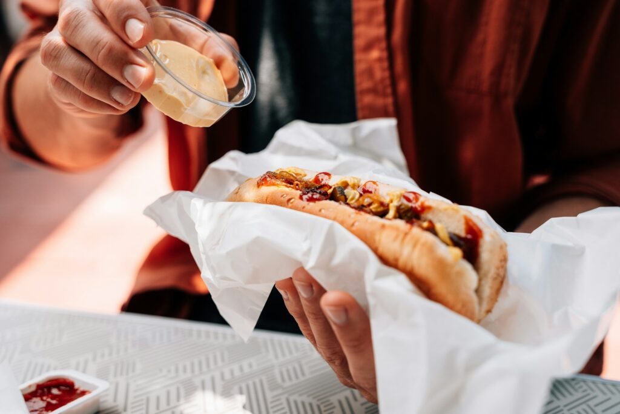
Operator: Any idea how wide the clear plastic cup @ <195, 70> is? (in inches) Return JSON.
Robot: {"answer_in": 2.7}
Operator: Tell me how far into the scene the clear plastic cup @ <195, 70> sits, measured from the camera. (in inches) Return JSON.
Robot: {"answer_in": 16.5}
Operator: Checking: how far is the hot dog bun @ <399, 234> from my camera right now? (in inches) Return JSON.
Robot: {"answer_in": 14.4}
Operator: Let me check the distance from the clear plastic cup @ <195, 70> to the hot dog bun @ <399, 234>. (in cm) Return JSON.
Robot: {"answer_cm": 14.3}
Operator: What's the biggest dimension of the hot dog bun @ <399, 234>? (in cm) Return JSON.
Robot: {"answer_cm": 12.6}
